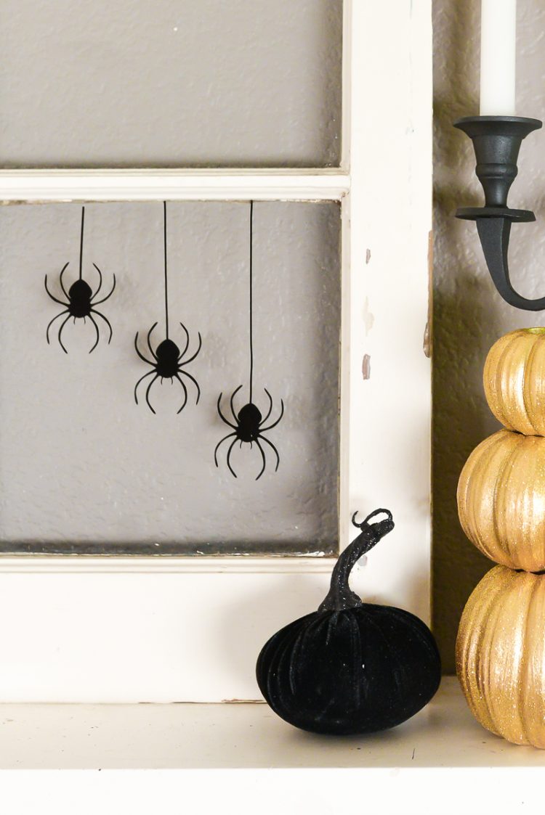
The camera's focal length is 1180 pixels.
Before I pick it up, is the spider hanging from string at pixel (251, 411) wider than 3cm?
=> yes
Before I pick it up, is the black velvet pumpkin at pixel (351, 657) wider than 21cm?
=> no
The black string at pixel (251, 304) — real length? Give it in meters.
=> My estimate is 0.156m.
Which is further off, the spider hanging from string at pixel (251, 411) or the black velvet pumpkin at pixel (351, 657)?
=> Looks like the spider hanging from string.
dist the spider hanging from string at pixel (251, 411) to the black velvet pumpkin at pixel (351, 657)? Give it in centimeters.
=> They're about 21.6cm apart.
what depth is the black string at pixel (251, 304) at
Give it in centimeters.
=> That's 91.2cm.
